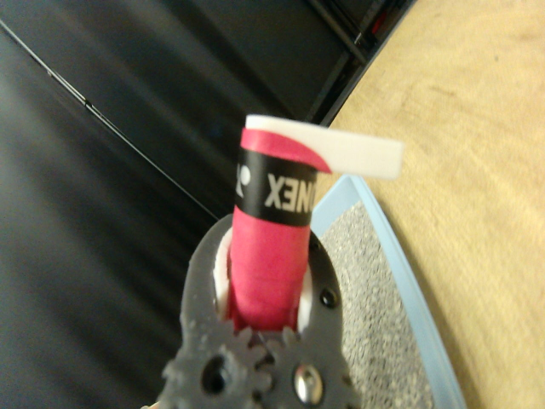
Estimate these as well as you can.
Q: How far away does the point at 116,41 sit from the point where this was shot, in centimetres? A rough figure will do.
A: Roughly 61 centimetres from the viewpoint.
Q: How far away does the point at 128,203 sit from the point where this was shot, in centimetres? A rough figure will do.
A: Roughly 67 centimetres from the viewpoint.
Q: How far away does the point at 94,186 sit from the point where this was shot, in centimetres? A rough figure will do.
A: Roughly 66 centimetres from the viewpoint.
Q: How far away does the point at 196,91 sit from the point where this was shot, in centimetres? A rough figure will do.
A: Roughly 65 centimetres from the viewpoint.
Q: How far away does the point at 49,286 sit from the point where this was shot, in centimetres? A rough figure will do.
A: Roughly 61 centimetres from the viewpoint.
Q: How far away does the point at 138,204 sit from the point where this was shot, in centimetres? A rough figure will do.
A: Roughly 68 centimetres from the viewpoint.
